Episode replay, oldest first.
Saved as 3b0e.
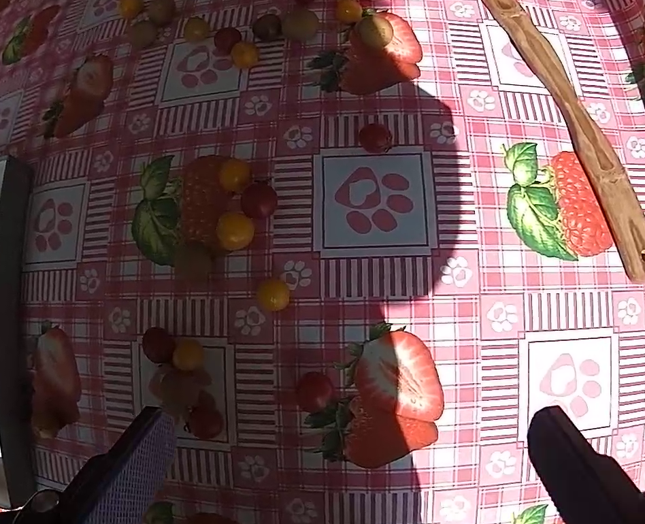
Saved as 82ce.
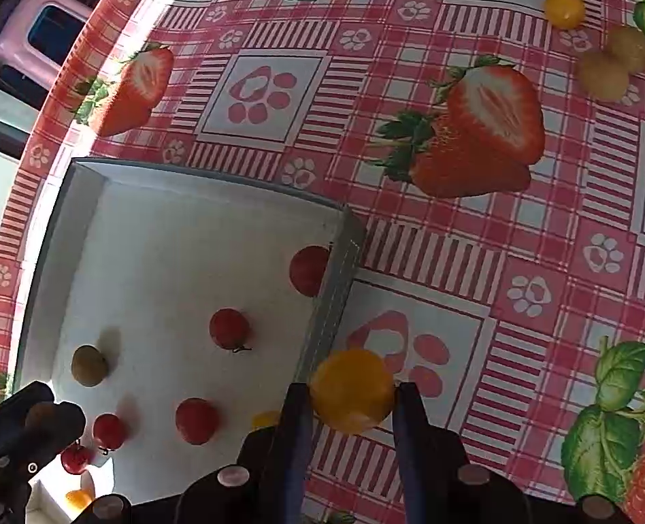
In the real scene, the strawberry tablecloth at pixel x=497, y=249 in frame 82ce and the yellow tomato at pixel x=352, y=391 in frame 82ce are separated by 10.3 centimeters, point to point.
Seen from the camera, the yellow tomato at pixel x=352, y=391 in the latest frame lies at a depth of 10.9 centimeters.
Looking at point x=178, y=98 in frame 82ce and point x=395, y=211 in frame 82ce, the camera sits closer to point x=395, y=211 in frame 82ce.
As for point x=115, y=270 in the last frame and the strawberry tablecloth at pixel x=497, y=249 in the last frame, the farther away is point x=115, y=270 in the last frame.
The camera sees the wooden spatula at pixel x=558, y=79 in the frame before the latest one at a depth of 25.0 centimeters.
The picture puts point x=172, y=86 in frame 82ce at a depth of 27.4 centimeters.
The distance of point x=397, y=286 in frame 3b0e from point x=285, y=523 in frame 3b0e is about 16.8 centimeters.
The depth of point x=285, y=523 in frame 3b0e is 22.8 centimeters.
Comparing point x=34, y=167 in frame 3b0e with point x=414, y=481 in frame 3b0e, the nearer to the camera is point x=414, y=481 in frame 3b0e.
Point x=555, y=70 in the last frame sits 17.8 centimeters from the camera.
